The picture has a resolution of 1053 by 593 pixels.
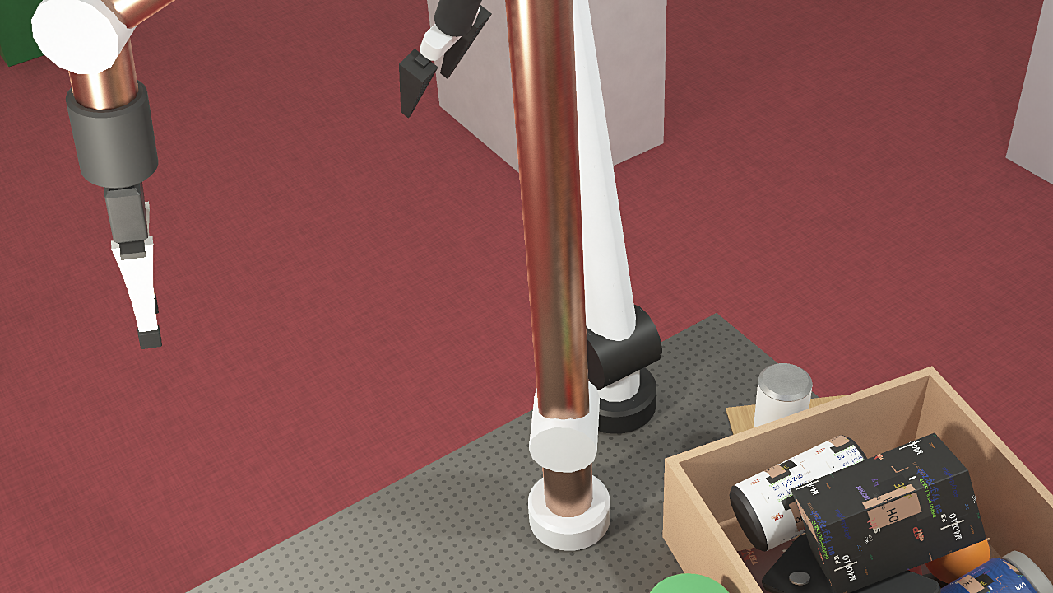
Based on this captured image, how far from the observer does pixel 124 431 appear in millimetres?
2600

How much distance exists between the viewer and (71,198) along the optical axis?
3237 millimetres

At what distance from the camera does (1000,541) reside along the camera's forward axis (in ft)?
3.981

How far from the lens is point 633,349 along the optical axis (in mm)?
1317

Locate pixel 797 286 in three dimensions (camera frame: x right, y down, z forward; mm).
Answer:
(617, -23, 2827)

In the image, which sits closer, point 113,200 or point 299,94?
point 113,200

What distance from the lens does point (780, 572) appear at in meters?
1.147

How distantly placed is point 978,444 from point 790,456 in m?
0.178

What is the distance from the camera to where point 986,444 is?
118.8 centimetres

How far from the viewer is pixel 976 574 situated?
1.089 meters

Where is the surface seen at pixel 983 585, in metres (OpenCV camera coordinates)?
(0.395, 0.249, 1.073)

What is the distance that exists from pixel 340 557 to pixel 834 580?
1.628 ft

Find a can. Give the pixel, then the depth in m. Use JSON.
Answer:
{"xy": [773, 495], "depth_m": 1.124}

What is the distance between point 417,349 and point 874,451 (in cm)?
156.3

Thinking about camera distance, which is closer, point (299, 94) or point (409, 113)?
point (409, 113)

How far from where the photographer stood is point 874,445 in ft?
4.232

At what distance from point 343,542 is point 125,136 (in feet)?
1.656
